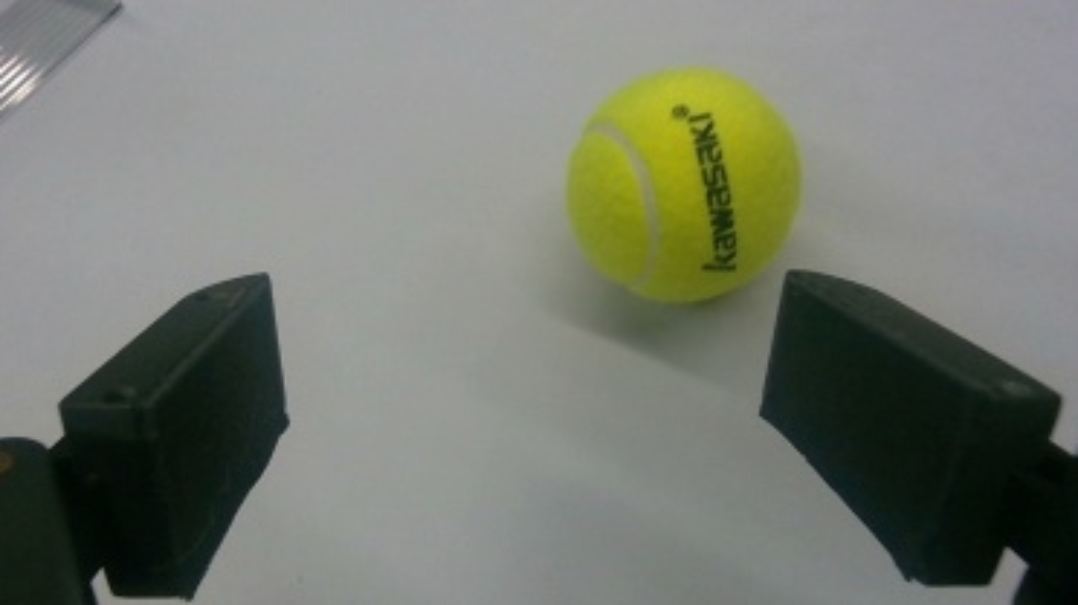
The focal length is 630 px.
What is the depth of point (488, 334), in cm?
21.7
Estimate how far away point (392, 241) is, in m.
0.25
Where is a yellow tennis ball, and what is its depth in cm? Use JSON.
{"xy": [679, 186], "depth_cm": 15.8}
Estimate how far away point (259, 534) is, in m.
0.20
